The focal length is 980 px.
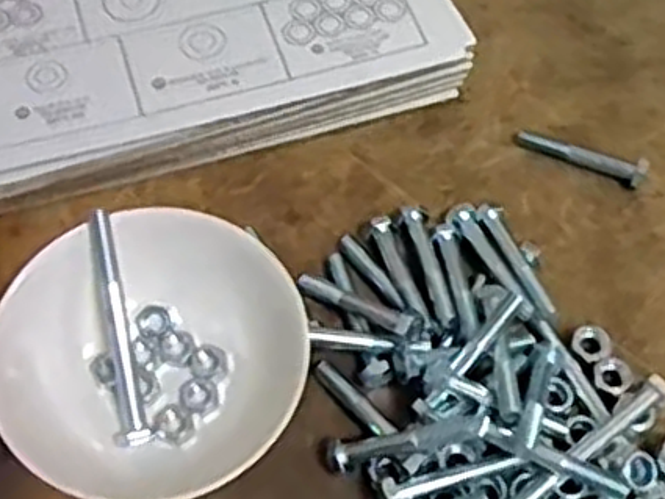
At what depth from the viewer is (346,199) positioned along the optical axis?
1.710ft

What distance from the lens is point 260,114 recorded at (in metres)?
0.518

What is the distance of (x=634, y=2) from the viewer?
23.69 inches

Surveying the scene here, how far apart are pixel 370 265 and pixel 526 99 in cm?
15.3

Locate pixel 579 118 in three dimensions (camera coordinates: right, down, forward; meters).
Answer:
(0.142, -0.076, 0.560)

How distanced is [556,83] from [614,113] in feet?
0.125

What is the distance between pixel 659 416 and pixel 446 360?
0.342ft

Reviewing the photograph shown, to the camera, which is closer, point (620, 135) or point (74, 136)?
point (74, 136)

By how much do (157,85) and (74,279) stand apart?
4.91 inches

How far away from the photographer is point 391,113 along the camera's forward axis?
55.1cm

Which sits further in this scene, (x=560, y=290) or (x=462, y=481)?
(x=560, y=290)

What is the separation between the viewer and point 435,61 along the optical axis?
535mm

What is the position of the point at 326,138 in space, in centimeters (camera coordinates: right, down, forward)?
(-0.3, -6.2, 54.2)

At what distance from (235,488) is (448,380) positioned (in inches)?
4.23

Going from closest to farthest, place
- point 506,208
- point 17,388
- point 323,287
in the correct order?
point 17,388 < point 323,287 < point 506,208

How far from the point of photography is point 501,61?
58.3 cm

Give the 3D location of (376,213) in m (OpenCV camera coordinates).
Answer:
(0.023, -0.019, 0.518)

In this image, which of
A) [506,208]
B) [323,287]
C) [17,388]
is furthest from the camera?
[506,208]

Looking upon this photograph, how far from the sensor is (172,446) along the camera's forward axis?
1.451ft

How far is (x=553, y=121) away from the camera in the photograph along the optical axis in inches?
22.01

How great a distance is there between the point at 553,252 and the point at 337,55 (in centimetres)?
15.8

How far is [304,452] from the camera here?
45.3 centimetres

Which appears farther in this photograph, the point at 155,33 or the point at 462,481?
the point at 155,33
